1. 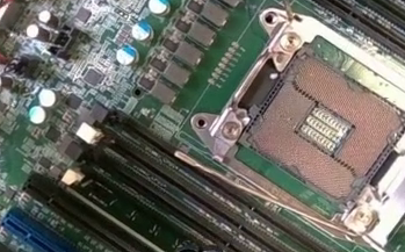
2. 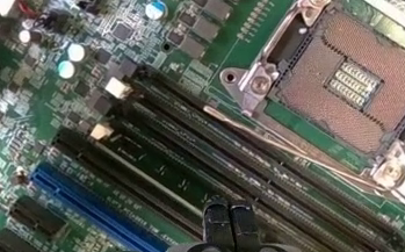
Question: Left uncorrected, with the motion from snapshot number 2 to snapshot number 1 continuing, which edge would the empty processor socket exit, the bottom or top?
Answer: bottom

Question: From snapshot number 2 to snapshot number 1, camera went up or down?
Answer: up

